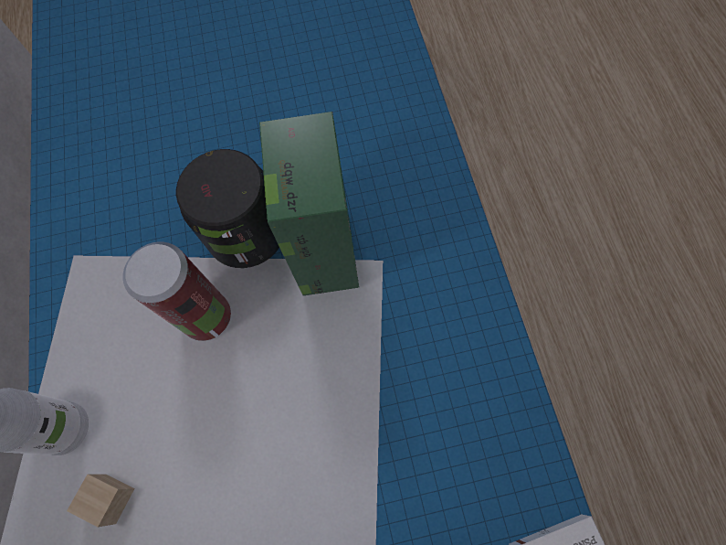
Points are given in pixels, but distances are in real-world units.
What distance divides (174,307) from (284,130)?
0.563 feet

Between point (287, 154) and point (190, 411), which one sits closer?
point (287, 154)

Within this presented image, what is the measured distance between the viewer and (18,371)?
1055mm

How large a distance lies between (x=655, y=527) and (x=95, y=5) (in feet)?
4.347

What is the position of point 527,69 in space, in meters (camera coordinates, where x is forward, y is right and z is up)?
(1.463, 0.457, 0.564)

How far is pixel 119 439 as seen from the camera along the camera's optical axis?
1.662 feet

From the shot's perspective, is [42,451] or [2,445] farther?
[42,451]

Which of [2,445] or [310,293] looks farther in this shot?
[310,293]

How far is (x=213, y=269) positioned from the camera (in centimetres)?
56.7

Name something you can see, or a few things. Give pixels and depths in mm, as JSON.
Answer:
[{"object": "cube", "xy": [100, 499], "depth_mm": 457}, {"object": "jar", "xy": [227, 207], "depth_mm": 477}, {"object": "can", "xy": [176, 291], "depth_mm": 419}, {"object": "box", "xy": [309, 201], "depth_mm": 394}]

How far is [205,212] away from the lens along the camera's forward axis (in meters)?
0.476

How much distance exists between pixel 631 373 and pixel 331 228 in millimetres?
993

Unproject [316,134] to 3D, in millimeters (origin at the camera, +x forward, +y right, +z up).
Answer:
(416, -37, 109)

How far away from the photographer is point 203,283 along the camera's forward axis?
46.3 centimetres

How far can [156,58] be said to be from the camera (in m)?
0.678

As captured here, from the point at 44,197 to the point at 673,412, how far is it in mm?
1212

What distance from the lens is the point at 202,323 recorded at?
49.0 cm

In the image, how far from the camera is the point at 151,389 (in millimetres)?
523
